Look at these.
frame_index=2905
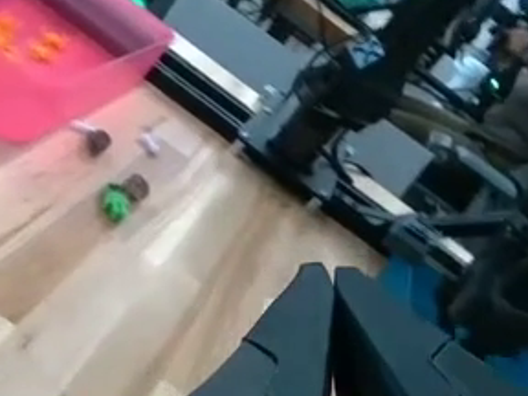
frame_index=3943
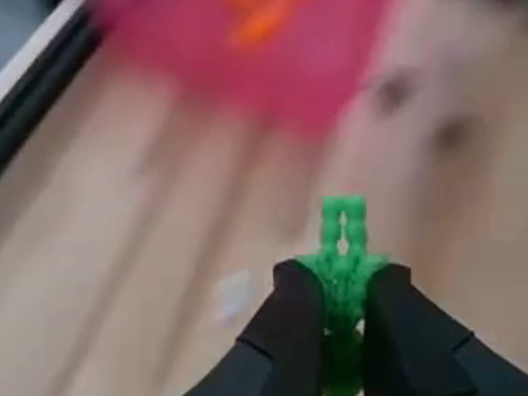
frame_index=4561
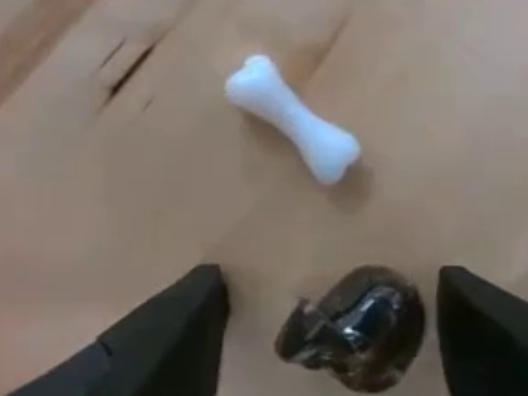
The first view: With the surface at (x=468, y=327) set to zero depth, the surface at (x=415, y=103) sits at 146.0 cm.
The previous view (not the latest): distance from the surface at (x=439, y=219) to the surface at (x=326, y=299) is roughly 33.1 cm
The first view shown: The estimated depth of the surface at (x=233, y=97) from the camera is 73.9 cm.
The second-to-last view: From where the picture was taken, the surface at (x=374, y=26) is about 46.7 cm away.
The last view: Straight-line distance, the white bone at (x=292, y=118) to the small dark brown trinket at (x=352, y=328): 3.6 cm.
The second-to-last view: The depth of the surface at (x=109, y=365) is 31.5 cm.
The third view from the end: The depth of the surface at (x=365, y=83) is 60.9 cm.
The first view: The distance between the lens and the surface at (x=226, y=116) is 69.1 cm.
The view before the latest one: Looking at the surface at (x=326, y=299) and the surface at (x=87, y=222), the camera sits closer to the surface at (x=326, y=299).
